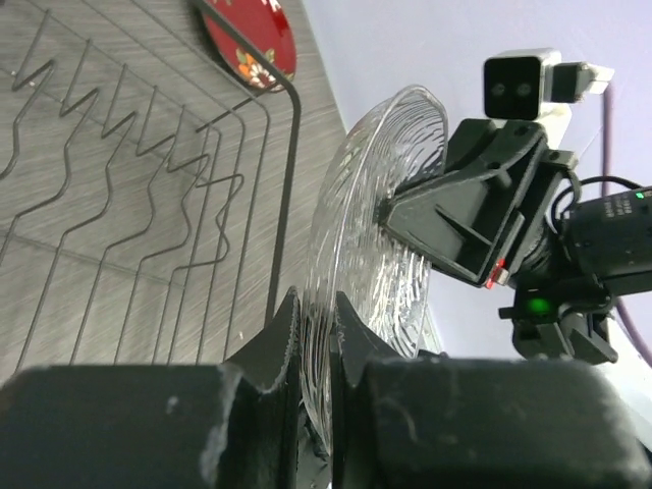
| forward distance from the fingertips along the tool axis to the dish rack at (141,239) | 6 inches |
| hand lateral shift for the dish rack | left: 6 inches |
